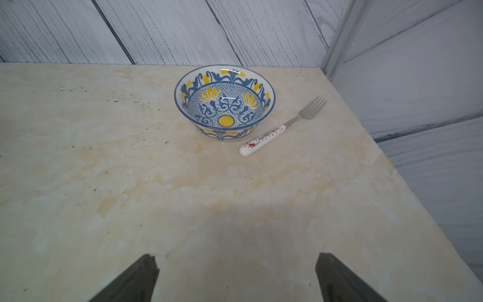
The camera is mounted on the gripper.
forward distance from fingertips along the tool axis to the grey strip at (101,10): 30.0 centimetres
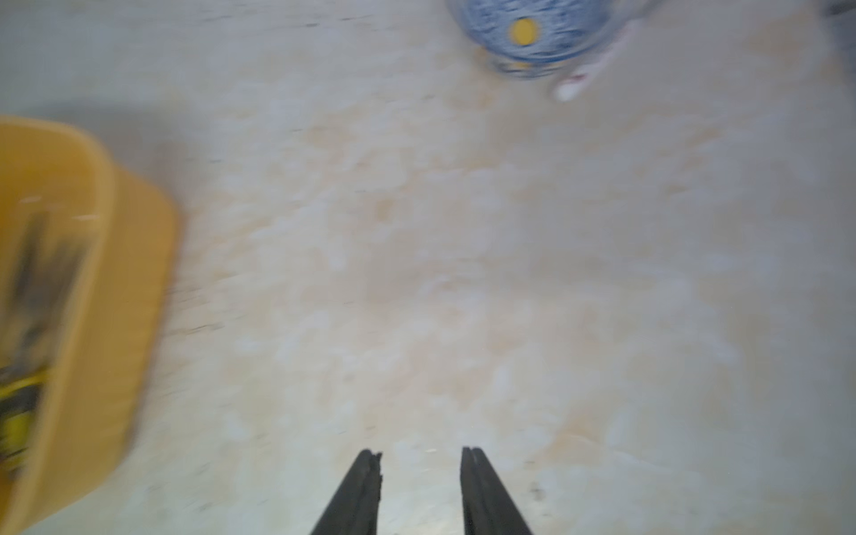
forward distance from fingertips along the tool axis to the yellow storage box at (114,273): 10.5 centimetres
